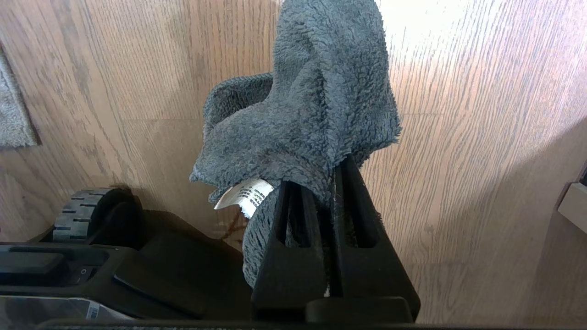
depth of pixel x=62, y=194
Give it in centimeters. Answer: 53.8 centimetres
Between pixel x=403, y=211 and pixel x=453, y=15, which is at greater depth? Answer: pixel x=403, y=211
What distance is there between pixel x=135, y=103 and pixel x=453, y=15 (centimeters)? Answer: 47.6 centimetres
Depth of pixel x=562, y=161 from the viewer (centimeters)? Answer: 49.3 centimetres
Pick the nearer of pixel x=135, y=103 and pixel x=525, y=234. Answer: pixel x=135, y=103
At what distance from the camera does pixel x=544, y=259 appear (centimeters)? Answer: 58.7 centimetres
What is the Euclidean distance between pixel x=562, y=161 and pixel x=544, y=259 (centimeters)? Answer: 22.2 centimetres
If you stretched a string from pixel x=525, y=234 straight to pixel x=62, y=194, how long would it be (centimeters)? Answer: 87.4 centimetres
